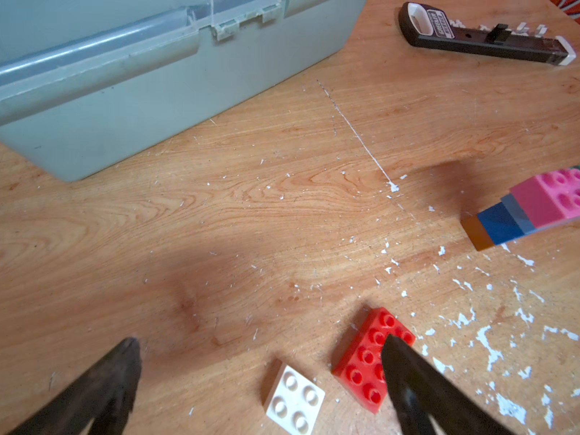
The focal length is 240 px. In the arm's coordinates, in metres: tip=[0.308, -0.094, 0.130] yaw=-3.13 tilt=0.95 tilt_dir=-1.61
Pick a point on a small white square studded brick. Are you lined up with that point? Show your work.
Small white square studded brick: pixel (294, 402)
Where the gripper would land, going straight down: (247, 347)
Gap right in the image ≈ 0.033 m
Gap up in the image ≈ -0.031 m
Image right, in the arm's axes = (cos(yaw), sin(yaw)) = (cos(-3.13), sin(-3.13)) = (-1.000, -0.012)
Image up, in the arm's axes = (-sin(yaw), cos(yaw)) = (0.012, -1.000)
Move = gap right * image right + gap up * image up = 0.033 * (-1.000, -0.012) + (-0.031) * (0.012, -1.000) = (-0.033, 0.031) m
Target = tip + move = (0.308, -0.094) + (-0.033, 0.031) = (0.275, -0.063) m
Length of the move = sqrt((-0.033)^2 + 0.031^2) = 0.045 m
Lined up (within 0.02 m)? 0.045 >= 0.02, so no
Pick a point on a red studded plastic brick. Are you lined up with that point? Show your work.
Red studded plastic brick: pixel (359, 372)
Where the gripper would land, going straight down: (247, 347)
Gap right in the image ≈ 0.081 m
Gap up in the image ≈ -0.015 m
Image right, in the arm's axes = (cos(yaw), sin(yaw)) = (cos(-3.13), sin(-3.13)) = (-1.000, -0.012)
Image up, in the arm's axes = (-sin(yaw), cos(yaw)) = (0.012, -1.000)
Move = gap right * image right + gap up * image up = 0.081 * (-1.000, -0.012) + (-0.015) * (0.012, -1.000) = (-0.081, 0.014) m
Target = tip + move = (0.308, -0.094) + (-0.081, 0.014) = (0.227, -0.080) m
Length of the move = sqrt((-0.081)^2 + 0.014^2) = 0.082 m
Lined up (within 0.02 m)? 0.082 >= 0.02, so no
